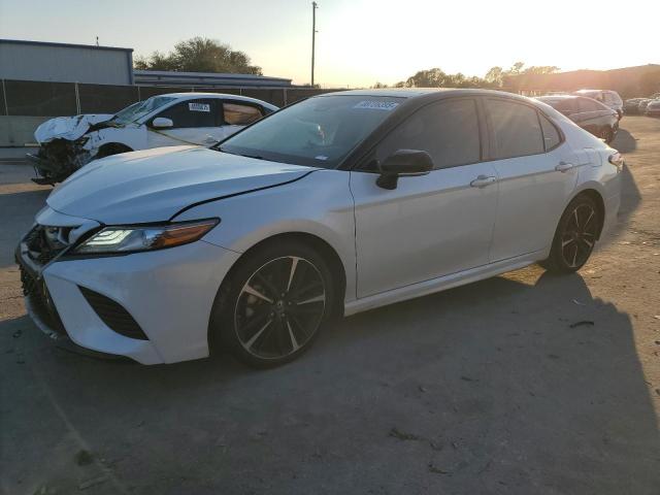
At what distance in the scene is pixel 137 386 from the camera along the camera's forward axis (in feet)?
10.1

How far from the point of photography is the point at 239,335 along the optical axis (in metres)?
3.07

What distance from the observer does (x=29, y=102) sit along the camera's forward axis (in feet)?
60.4

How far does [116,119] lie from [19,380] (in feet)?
22.3

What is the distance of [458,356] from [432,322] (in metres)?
0.55

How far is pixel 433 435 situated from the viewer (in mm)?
2707

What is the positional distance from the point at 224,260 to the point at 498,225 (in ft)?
7.27

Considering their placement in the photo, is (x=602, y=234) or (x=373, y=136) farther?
(x=602, y=234)

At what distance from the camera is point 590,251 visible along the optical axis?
17.0 ft

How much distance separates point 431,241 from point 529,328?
98 centimetres

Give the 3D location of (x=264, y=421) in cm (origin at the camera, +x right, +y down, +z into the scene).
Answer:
(-32, 85, 279)

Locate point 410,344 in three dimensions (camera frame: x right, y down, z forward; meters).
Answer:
(0.53, 0.63, 3.69)

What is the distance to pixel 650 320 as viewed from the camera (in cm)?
419

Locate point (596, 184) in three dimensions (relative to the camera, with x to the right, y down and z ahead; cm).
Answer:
(232, -55, 495)

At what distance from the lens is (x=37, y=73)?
29641mm

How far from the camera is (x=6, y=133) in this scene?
18.3 metres

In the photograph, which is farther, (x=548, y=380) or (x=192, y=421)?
(x=548, y=380)

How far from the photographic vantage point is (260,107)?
9477 millimetres

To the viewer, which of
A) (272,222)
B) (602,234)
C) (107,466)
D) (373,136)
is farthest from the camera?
(602,234)

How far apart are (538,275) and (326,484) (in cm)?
348

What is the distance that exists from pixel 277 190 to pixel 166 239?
0.68 metres

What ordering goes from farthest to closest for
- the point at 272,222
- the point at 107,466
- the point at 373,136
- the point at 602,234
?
the point at 602,234, the point at 373,136, the point at 272,222, the point at 107,466

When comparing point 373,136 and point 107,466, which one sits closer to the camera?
point 107,466
